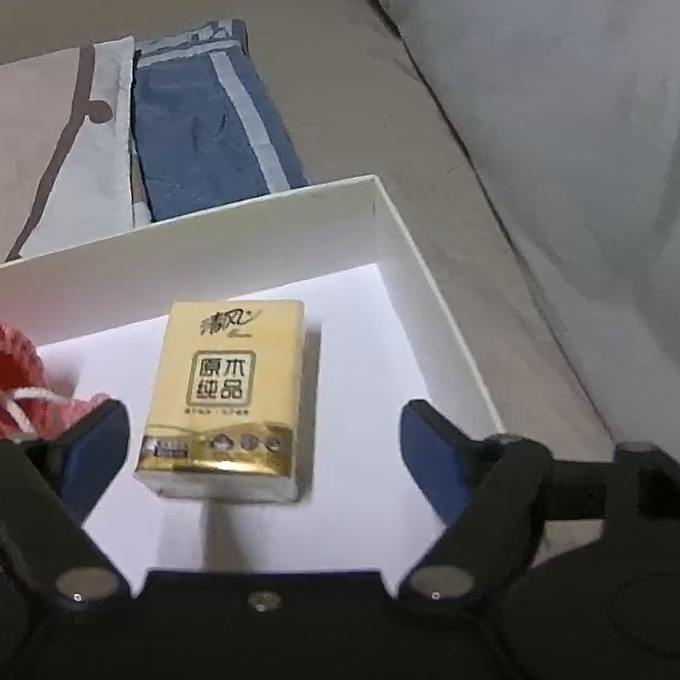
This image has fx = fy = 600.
To push the yellow tissue pack off the farther of the photo's left and right edges, which side of it do I poke, left or right?
left

Moving sideways at a steady speed, the yellow tissue pack would exit the picture slowest by heading which way, right or left?
right

